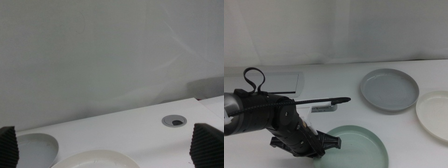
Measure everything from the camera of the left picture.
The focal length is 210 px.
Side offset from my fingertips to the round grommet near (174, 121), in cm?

18.4 cm to the right

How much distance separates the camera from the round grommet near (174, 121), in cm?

51.7 cm

